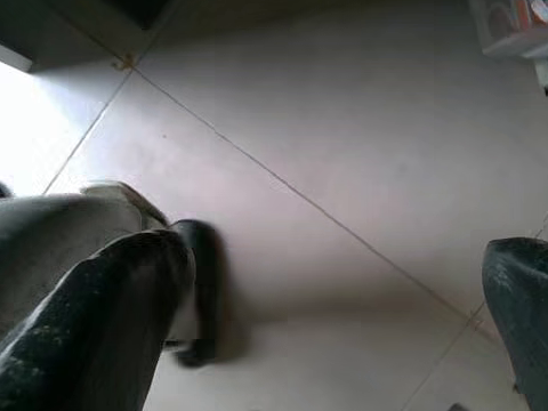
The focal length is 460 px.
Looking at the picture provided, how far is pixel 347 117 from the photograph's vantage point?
61.3 centimetres

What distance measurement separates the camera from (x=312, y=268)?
614 millimetres

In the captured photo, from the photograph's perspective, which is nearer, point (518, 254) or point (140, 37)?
point (518, 254)

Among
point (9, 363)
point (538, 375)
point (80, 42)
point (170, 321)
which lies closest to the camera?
point (9, 363)

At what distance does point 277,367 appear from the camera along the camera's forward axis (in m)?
0.623

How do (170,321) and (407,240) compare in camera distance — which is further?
(407,240)

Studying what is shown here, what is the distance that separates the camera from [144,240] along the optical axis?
89 mm

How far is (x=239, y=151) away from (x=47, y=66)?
0.853 ft

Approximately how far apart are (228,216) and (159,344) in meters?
0.519

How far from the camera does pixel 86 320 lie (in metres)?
0.063

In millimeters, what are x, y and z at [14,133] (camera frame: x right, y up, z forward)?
(-329, 92, 599)

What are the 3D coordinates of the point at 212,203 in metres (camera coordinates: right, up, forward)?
(-0.080, 0.002, 0.609)

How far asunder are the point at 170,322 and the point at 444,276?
592 mm

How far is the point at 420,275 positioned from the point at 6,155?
565mm

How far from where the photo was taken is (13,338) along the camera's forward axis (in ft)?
0.206

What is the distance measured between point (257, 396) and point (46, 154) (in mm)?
423

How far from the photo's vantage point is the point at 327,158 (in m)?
0.611

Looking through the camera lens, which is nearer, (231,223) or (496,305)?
(496,305)

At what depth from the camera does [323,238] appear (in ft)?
2.014

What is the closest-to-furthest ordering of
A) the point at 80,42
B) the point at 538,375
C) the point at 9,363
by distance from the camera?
the point at 9,363 < the point at 538,375 < the point at 80,42

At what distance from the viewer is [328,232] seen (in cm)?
61.3

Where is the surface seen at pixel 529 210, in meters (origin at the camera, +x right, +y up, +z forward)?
(0.355, -0.007, 0.632)

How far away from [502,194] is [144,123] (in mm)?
491
